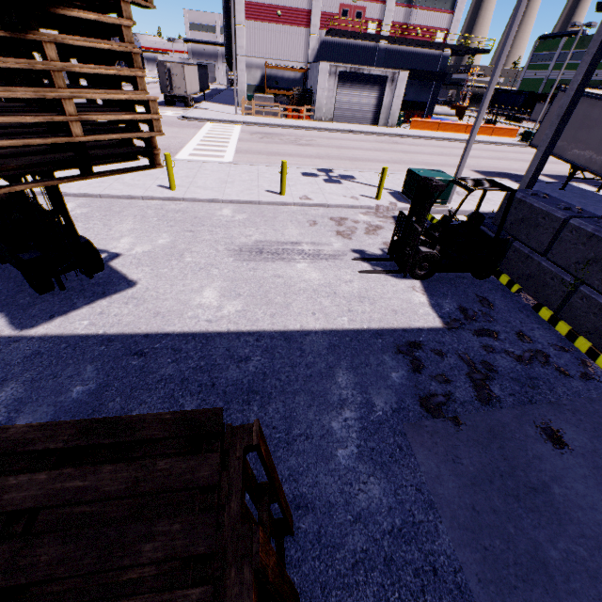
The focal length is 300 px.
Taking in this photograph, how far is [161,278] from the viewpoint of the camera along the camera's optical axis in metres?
6.52

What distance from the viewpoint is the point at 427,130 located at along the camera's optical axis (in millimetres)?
33094

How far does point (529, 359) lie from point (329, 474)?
4349 millimetres

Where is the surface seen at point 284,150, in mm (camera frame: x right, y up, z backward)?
(-1048, 9548, -19156)

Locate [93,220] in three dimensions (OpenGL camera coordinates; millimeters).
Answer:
(-5873, 2277, -8523)

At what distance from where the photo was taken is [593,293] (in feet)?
19.3

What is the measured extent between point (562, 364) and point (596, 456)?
7.14 ft

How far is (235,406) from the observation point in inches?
165

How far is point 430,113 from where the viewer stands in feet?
129

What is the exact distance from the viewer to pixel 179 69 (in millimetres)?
30688

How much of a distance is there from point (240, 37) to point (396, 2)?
17.3m

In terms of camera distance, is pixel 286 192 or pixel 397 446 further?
pixel 286 192

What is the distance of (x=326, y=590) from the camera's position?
109 inches

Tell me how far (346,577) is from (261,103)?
115 feet

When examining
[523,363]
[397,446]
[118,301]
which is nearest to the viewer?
[397,446]

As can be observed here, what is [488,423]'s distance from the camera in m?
4.12

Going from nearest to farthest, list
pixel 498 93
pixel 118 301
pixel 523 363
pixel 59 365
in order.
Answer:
pixel 59 365, pixel 523 363, pixel 118 301, pixel 498 93

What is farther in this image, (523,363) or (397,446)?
(523,363)

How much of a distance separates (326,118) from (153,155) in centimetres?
3246

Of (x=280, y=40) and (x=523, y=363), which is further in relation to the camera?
(x=280, y=40)

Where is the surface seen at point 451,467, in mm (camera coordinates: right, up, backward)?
(1854, -2051, -3719)

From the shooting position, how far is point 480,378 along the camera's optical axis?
197 inches

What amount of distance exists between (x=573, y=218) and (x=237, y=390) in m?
7.51
